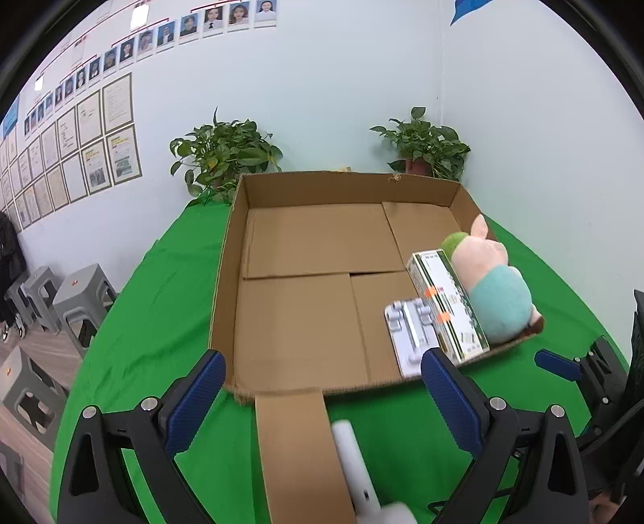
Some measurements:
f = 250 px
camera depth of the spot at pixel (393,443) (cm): 27
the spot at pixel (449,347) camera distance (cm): 33
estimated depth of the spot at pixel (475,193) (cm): 96
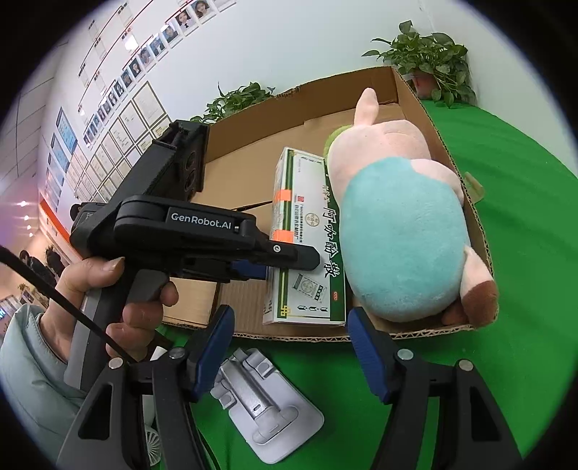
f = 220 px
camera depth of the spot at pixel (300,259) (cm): 14
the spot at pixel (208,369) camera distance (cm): 7
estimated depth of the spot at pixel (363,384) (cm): 14
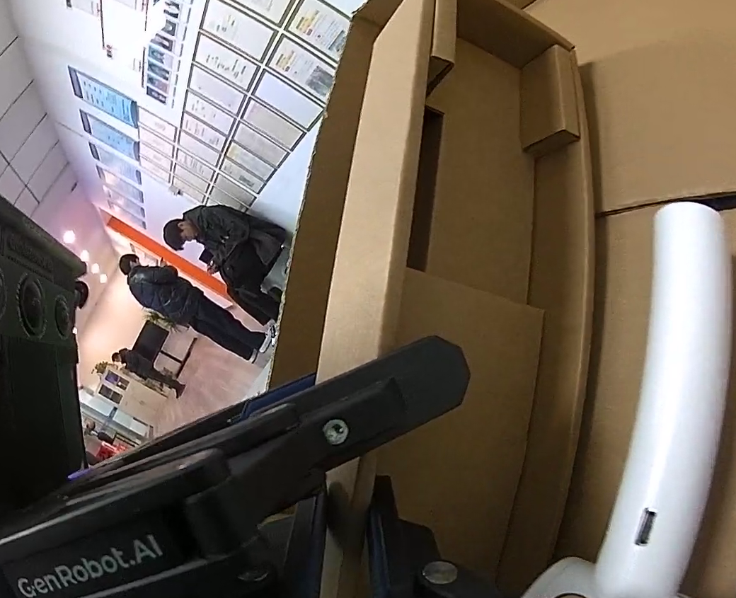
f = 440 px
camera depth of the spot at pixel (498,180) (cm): 15
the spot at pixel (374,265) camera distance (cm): 12
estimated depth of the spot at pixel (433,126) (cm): 14
